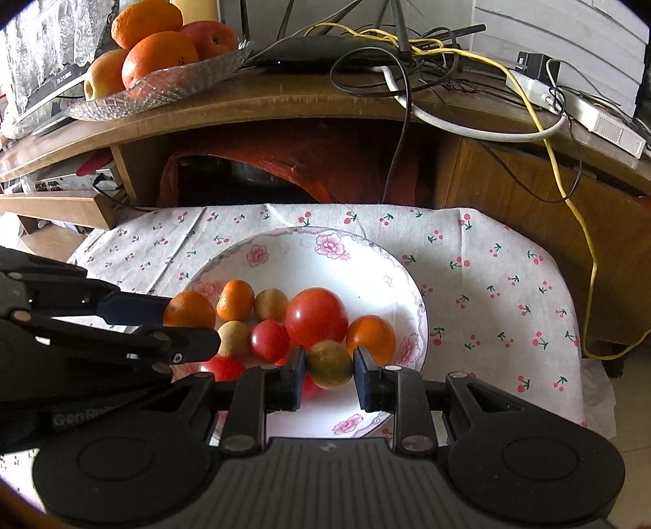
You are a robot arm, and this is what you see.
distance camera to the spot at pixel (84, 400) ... 55 millimetres
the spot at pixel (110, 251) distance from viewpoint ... 303 millimetres
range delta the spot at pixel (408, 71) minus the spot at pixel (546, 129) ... 35 millimetres
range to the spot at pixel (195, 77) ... 220 millimetres
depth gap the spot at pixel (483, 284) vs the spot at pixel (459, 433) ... 170 millimetres
